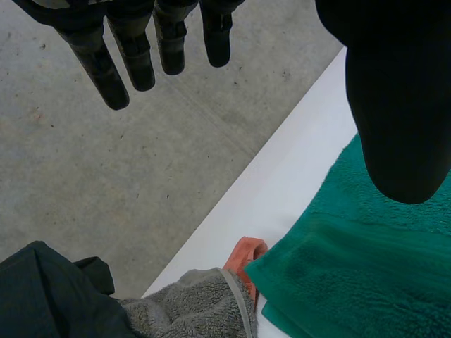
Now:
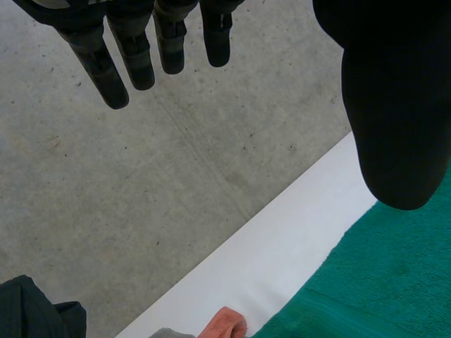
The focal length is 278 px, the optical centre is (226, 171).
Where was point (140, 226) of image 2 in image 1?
[146, 183]
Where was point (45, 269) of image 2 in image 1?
[65, 240]
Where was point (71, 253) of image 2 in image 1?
[85, 221]
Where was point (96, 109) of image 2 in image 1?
[69, 71]
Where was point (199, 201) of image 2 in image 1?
[200, 146]
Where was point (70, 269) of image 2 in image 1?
[88, 236]
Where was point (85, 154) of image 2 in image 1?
[72, 121]
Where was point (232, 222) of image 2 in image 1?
[237, 162]
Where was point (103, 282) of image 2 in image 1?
[124, 242]
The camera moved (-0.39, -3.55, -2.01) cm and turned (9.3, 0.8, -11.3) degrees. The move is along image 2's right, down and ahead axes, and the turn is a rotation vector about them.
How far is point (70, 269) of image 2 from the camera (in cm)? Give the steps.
In image 1: (88, 236)
Lens distortion: small
With the camera's turn undone = (88, 236) rotated by (-9.3, -0.8, 11.3) degrees = (62, 255)
Parallax in y = 255 − 269 = -14 px
Pixels from centre = 255 − 171 = 84 px
Depth = (focal length × move down − pixels from centre × move ahead) ÷ parallax = (278 × (-3.55) − 84 × (-2.01)) ÷ (-14) = (-986.9 − (-168.84)) ÷ (-14) = -818.06 ÷ (-14) = 58.4 cm
